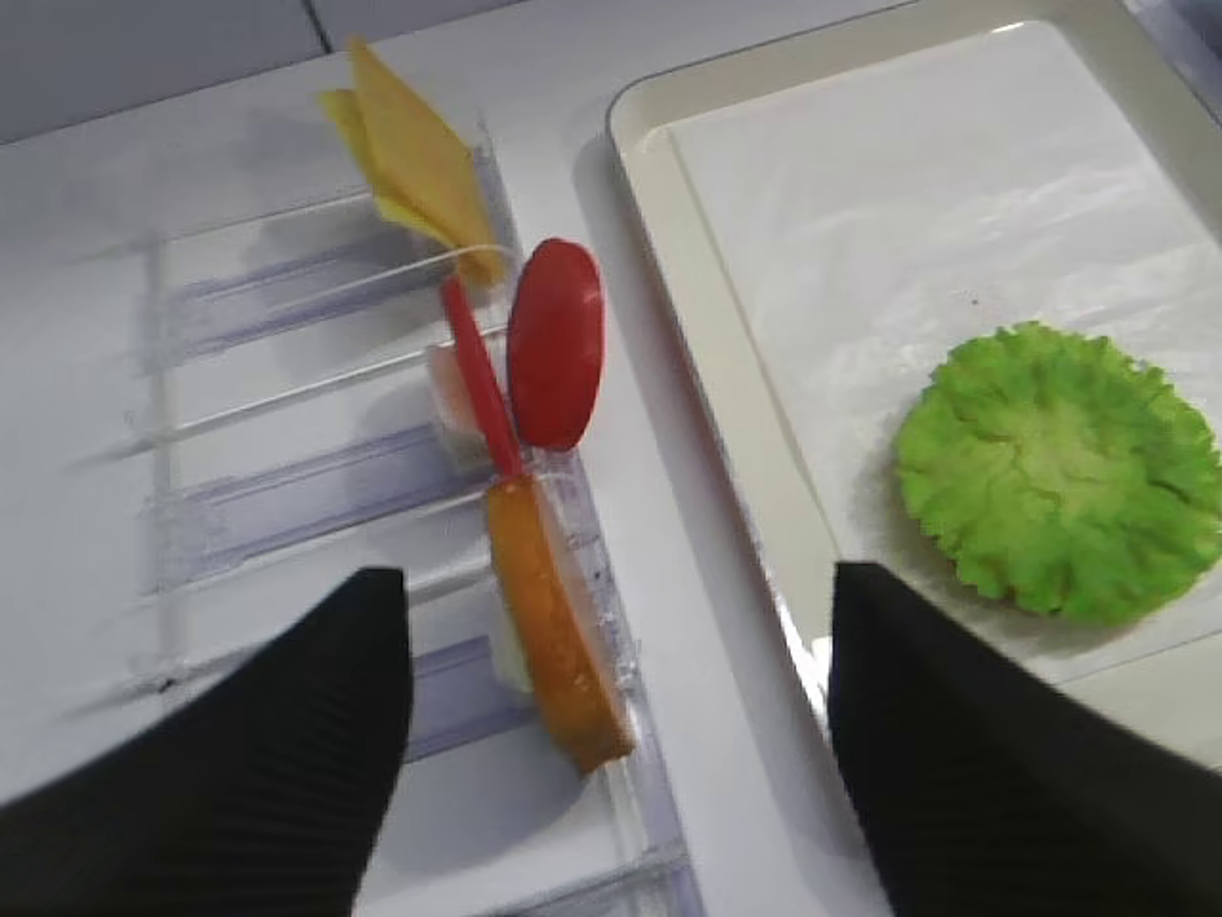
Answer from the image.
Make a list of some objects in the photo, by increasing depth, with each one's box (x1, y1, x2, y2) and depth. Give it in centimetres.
- orange toy food slice: [487, 476, 634, 776]; 26.6 cm
- green toy lettuce: [897, 323, 1222, 625]; 34.7 cm
- red toy tomato slice: [508, 239, 605, 451]; 35.1 cm
- white tray: [609, 0, 1222, 766]; 43.6 cm

